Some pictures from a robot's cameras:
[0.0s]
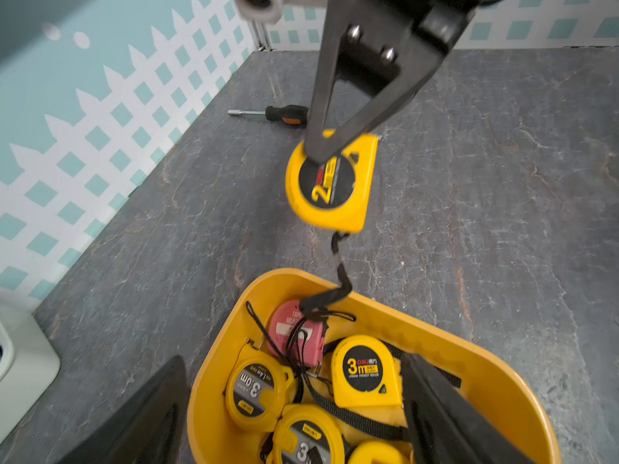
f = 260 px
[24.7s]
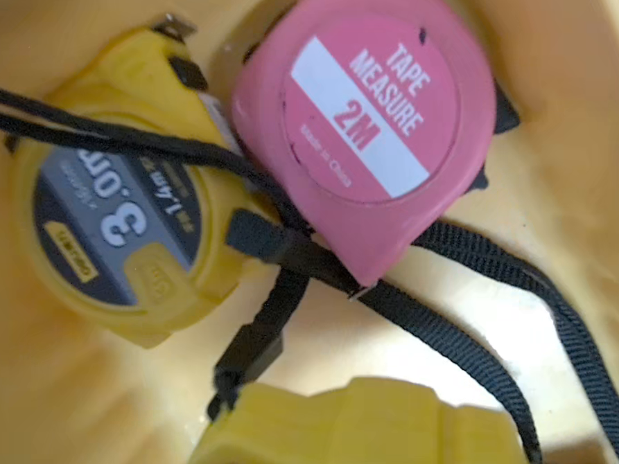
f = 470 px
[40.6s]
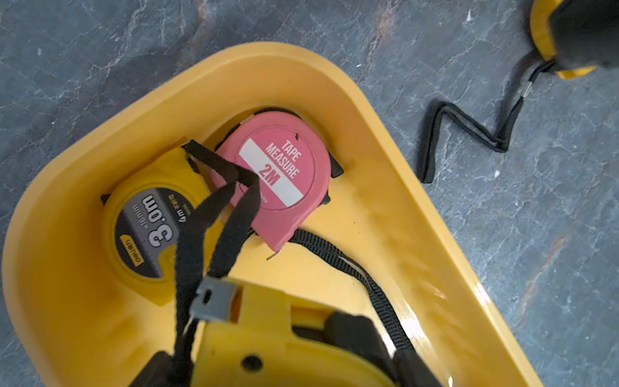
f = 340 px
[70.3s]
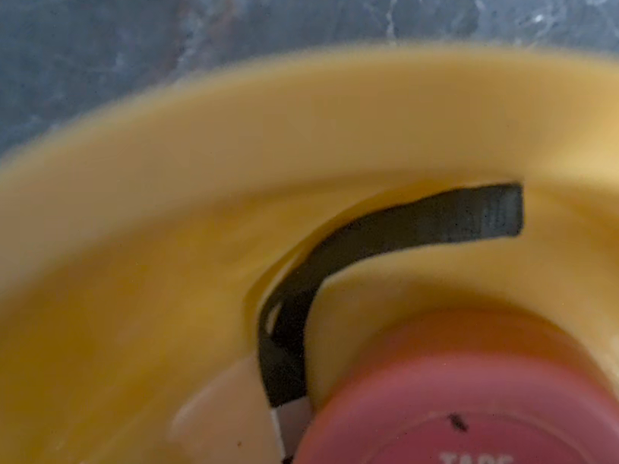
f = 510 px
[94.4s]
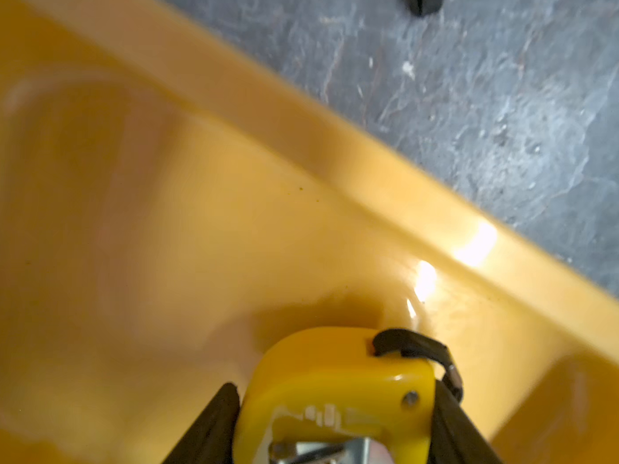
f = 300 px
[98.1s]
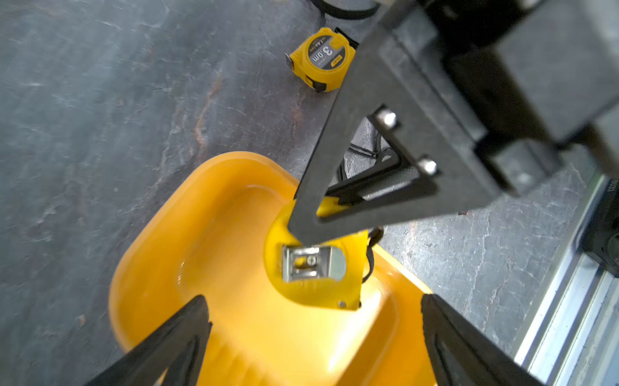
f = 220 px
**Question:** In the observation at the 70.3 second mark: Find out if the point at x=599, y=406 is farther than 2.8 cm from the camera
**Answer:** yep

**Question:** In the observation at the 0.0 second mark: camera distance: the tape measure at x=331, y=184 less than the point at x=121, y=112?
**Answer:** yep

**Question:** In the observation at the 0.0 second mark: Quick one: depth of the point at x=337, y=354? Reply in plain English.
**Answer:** Maybe 24.6 cm.

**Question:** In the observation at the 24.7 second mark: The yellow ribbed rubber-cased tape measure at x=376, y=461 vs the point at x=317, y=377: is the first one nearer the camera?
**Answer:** yep

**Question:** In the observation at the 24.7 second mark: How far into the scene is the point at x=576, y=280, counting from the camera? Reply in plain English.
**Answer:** About 12.6 cm from the camera.

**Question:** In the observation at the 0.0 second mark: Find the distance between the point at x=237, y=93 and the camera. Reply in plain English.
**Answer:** About 57.3 cm from the camera.

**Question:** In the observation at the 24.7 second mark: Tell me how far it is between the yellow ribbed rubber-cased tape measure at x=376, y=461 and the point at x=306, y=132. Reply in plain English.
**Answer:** I get 7.0 cm.

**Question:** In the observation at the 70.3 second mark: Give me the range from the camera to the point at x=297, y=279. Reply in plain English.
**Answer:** It's about 9.1 cm away.

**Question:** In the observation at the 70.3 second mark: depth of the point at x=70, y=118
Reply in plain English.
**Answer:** Maybe 10.4 cm.

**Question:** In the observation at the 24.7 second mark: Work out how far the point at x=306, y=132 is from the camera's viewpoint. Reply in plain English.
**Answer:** About 11.1 cm from the camera.

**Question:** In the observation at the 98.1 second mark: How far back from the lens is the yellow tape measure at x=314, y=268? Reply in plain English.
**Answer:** 10.8 cm.

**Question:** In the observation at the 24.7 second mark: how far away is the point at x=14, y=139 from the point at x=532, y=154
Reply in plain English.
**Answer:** Roughly 12.8 cm in a straight line.

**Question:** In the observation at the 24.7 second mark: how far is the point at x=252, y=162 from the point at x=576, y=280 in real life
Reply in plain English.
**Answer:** The distance is about 9.5 cm.

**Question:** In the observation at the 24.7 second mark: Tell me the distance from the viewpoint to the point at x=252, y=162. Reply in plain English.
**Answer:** 11.6 cm from the camera.

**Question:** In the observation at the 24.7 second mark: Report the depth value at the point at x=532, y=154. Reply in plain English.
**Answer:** Roughly 11.8 cm from the viewpoint.

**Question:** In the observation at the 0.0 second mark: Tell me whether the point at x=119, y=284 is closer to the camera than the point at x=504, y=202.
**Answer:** nope

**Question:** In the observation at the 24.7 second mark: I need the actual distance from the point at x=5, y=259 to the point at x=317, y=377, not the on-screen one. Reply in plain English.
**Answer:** 9.0 cm or so.

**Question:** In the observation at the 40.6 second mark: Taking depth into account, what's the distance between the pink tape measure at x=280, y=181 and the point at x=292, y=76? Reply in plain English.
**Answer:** Approximately 4.9 cm.

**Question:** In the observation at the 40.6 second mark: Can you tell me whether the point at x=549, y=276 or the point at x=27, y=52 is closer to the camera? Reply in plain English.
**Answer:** It's the point at x=27, y=52.

